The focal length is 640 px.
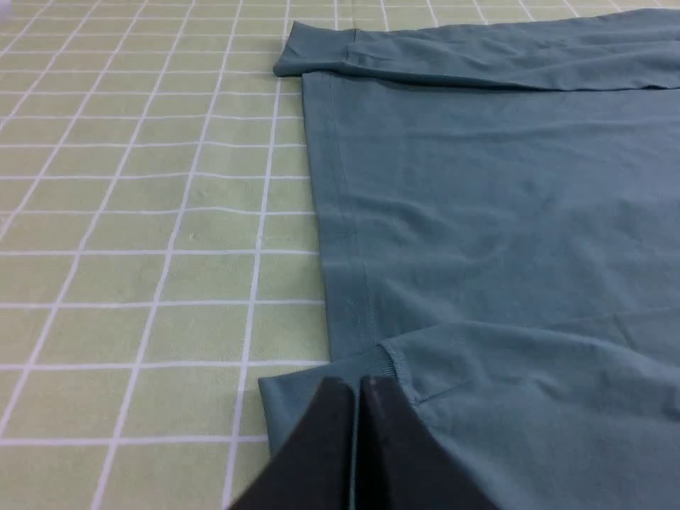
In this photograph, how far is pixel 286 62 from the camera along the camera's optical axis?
0.545 metres

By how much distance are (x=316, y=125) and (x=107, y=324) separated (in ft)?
0.744

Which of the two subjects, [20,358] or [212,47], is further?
[212,47]

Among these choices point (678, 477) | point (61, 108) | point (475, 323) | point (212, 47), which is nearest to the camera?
point (678, 477)

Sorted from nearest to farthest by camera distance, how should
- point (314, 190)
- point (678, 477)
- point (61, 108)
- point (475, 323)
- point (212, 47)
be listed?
point (678, 477), point (475, 323), point (314, 190), point (61, 108), point (212, 47)

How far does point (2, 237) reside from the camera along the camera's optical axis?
0.360 metres

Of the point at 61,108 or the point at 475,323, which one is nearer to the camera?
the point at 475,323

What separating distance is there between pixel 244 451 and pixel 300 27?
457 mm

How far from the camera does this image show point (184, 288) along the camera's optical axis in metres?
0.330

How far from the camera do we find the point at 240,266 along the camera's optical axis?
0.344 metres

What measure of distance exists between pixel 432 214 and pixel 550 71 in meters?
0.211

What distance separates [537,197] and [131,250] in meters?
0.245

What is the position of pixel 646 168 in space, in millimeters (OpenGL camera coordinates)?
(200, 56, -420)

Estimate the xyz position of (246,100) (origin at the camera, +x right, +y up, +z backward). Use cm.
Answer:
(-7.3, 12.1, -50.3)

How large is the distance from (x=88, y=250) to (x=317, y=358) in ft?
0.488

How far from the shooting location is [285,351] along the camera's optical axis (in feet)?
0.979

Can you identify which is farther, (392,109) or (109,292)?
(392,109)

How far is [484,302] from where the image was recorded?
1.071ft

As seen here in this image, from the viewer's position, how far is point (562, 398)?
0.921 feet

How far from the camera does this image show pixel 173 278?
1.103 feet

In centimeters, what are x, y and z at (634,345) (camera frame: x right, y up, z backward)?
(14.1, -4.3, -30.7)

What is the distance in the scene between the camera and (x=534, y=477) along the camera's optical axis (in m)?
0.251

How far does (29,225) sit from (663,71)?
1.599 feet
